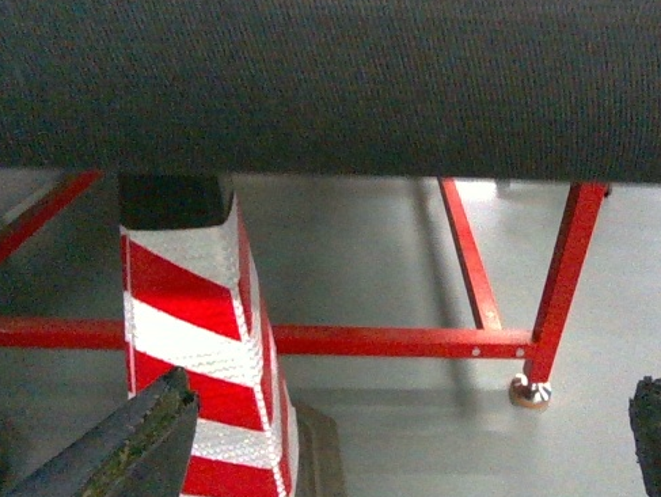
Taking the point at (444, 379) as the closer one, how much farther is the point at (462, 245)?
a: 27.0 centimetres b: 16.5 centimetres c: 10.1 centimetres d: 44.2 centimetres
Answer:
b
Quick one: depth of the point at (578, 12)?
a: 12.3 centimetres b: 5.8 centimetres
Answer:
a
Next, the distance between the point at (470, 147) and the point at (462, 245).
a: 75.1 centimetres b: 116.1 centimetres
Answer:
b
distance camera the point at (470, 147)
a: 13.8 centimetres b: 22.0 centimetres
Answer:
a
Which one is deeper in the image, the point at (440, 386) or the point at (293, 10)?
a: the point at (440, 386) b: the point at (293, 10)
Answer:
a
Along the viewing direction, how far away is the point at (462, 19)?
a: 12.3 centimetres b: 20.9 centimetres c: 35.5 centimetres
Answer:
a
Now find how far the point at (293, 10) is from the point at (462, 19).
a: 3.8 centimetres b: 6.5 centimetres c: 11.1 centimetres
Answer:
a
